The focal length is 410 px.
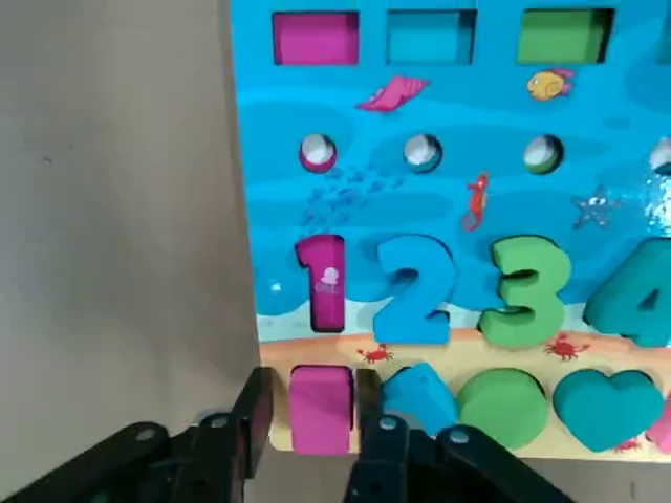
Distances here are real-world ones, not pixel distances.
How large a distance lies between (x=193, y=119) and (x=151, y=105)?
0.014 metres

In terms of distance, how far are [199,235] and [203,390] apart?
0.068 metres

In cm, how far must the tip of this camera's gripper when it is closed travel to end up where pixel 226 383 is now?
3.8

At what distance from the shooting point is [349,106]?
4.83 inches

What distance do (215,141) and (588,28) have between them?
0.380 feet

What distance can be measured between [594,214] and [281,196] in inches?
4.02

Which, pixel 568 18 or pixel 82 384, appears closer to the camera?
pixel 568 18

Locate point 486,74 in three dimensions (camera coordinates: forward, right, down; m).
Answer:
(0.118, 0.044, -0.053)

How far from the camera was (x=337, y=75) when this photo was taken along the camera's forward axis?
12.0cm

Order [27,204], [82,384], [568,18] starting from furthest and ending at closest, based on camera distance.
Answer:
[82,384], [27,204], [568,18]

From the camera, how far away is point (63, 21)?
4.77 inches

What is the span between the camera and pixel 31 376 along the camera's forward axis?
0.169m

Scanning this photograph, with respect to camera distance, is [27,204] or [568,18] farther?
[27,204]

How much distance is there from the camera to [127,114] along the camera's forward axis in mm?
130

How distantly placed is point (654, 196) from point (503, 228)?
48mm

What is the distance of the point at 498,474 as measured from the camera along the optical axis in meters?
0.087

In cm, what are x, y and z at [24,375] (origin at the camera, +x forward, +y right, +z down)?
(16.9, -13.1, 5.0)

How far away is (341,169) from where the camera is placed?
0.129 meters

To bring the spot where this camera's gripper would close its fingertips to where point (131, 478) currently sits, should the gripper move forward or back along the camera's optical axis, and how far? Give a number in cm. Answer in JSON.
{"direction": "back", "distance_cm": 6.0}

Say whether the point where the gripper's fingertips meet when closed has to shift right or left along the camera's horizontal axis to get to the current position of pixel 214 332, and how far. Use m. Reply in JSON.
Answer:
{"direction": "left", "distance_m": 0.039}

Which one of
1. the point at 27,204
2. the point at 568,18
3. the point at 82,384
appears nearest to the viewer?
the point at 568,18

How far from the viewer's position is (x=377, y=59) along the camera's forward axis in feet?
0.386

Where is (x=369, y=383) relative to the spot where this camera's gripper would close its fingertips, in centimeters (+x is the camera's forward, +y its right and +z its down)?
(-2.2, 1.9, -0.9)

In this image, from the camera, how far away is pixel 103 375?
0.167 m

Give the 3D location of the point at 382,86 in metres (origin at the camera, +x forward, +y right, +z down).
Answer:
(0.120, 0.013, -0.051)

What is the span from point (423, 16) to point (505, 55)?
0.026 metres

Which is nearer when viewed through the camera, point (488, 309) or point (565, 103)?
point (565, 103)
